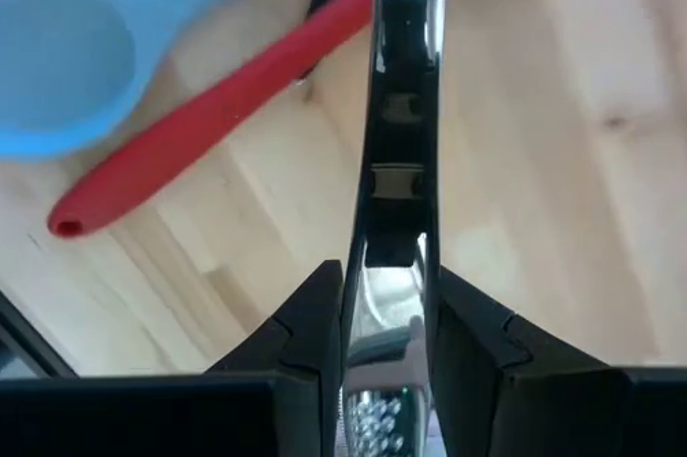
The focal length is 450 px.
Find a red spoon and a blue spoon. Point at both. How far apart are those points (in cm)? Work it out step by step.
Red spoon: at (163, 149), depth ~ 16.9 cm
Blue spoon: at (48, 54), depth ~ 15.8 cm
Gap across the image ~ 5.0 cm
Depth gap = 16.9 - 15.8 = 1.1 cm
Distance = sqrt(gap across the image**2 + depth gap**2) = sqrt(5.0**2 + 1.1**2) = 5.1 cm
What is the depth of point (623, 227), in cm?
18.8
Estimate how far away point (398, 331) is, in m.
0.088
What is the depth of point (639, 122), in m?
0.171
